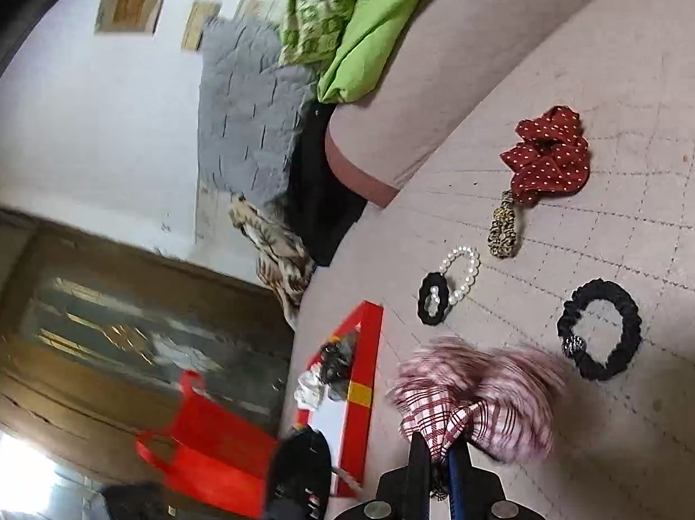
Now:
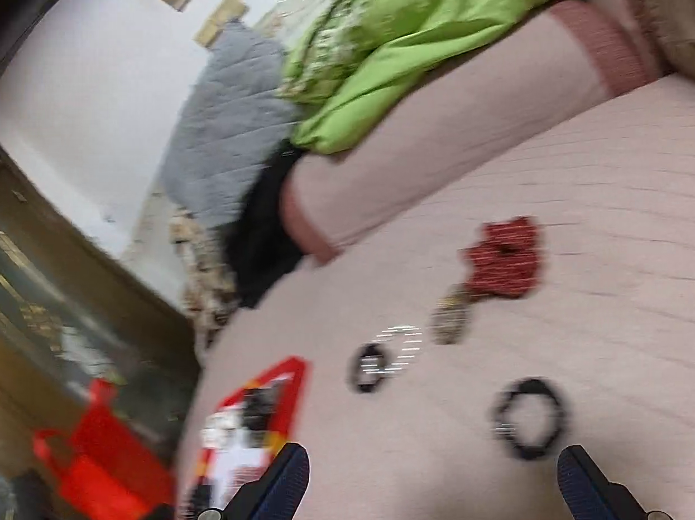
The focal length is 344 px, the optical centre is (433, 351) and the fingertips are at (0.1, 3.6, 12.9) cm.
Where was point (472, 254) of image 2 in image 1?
[514, 156]
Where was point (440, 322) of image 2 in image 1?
[495, 236]
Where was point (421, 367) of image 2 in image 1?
[485, 287]
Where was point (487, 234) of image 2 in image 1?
[526, 132]
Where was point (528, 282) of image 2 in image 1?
[576, 175]
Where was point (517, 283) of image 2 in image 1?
[564, 178]
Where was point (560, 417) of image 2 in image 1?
[637, 324]
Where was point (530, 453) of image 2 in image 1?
[611, 371]
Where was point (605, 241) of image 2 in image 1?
[650, 115]
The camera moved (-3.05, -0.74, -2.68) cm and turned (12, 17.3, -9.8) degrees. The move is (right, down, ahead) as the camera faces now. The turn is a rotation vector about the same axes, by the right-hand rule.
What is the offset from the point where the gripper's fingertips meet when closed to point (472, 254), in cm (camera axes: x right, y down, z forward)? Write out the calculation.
Match in image 1: (514, 156)
Lens distortion: too large to triangulate
Depth by eye ≈ 31.4 cm
Right of the camera ≈ 3.7 cm
Down from the camera ≈ -9.2 cm
From the fingertips = (right, down, depth) − fingertips = (3.7, -9.2, 31.4) − (0.1, 3.6, 12.9) = (3.6, -12.8, 18.5) cm
Would the fingertips close on that exact spot? no
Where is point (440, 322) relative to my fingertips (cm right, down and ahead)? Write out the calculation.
Match in image 1: (495, 236)
Lens distortion: too large to triangulate
Depth by eye ≈ 34.3 cm
Right of the camera = (x − centre x) × depth ÷ focal length = (440 − 433) × 34.3 ÷ 344 = 0.7 cm
Down from the camera = (y − centre y) × depth ÷ focal length = (322 − 351) × 34.3 ÷ 344 = -2.9 cm
From the fingertips = (right, down, depth) − fingertips = (0.7, -2.9, 34.3) − (0.1, 3.6, 12.9) = (0.6, -6.5, 21.4) cm
Would the fingertips close on that exact spot? no
